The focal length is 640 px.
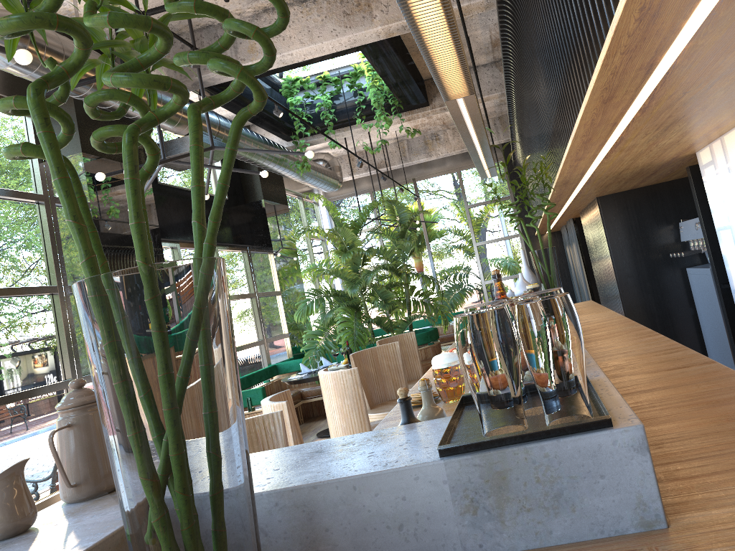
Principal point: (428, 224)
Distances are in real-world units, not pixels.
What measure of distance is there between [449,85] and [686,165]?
136 inches

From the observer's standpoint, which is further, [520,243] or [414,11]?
[520,243]

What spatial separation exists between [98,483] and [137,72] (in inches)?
33.5

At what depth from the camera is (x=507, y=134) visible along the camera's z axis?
12.5 metres

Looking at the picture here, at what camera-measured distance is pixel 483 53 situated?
8775 millimetres

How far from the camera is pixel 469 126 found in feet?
12.0

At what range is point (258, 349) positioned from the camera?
30.5 ft

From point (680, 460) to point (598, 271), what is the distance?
7.18 metres

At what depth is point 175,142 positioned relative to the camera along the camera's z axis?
6.55 metres

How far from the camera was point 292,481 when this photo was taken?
105 centimetres

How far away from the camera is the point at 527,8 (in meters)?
4.18

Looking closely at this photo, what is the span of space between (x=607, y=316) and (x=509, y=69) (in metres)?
3.40

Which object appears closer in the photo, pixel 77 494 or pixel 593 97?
pixel 77 494

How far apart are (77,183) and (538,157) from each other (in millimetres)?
5909

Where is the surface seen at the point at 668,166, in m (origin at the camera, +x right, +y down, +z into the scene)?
(1.99, -0.48, 5.27)

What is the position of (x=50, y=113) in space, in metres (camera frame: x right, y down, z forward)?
(-0.57, -0.17, 0.97)

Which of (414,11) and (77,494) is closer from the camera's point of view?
(77,494)

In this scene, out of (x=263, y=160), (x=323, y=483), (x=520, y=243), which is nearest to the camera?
(x=323, y=483)

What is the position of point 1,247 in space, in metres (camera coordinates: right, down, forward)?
(-3.41, 0.19, 5.09)

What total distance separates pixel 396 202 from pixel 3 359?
239 inches

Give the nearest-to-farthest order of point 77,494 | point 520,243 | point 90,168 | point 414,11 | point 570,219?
1. point 77,494
2. point 414,11
3. point 90,168
4. point 570,219
5. point 520,243

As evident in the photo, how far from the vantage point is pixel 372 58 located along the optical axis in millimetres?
7001

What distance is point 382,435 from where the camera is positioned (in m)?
1.26
